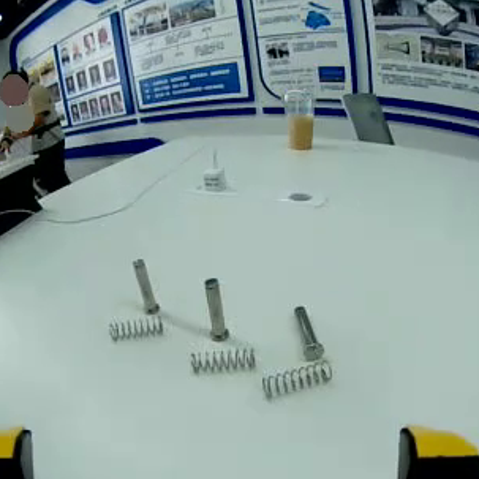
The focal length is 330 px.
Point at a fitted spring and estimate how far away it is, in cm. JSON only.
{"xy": [139, 328], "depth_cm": 31.6}
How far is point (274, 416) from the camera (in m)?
0.217
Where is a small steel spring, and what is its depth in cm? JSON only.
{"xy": [237, 359], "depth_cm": 26.0}
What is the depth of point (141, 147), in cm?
304.7
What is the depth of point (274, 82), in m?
2.032
